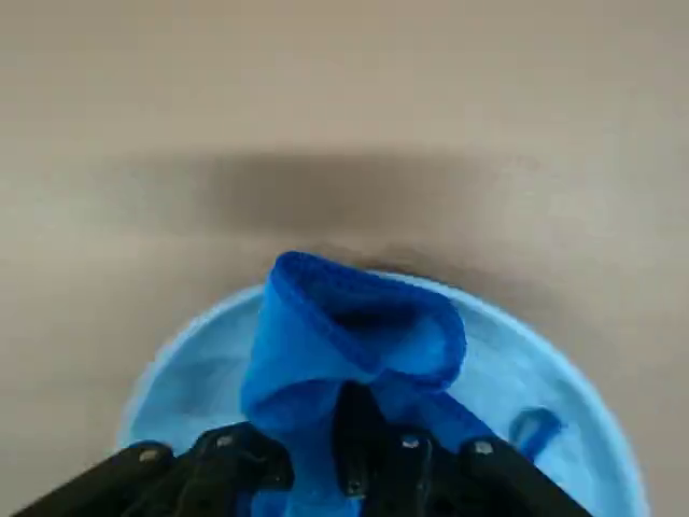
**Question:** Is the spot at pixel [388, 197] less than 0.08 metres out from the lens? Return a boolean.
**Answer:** False

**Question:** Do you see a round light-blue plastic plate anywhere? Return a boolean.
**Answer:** True

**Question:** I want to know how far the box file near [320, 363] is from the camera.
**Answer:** I don't see the box file anywhere in the frame.

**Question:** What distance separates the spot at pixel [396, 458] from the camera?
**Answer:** 0.093 metres or so.

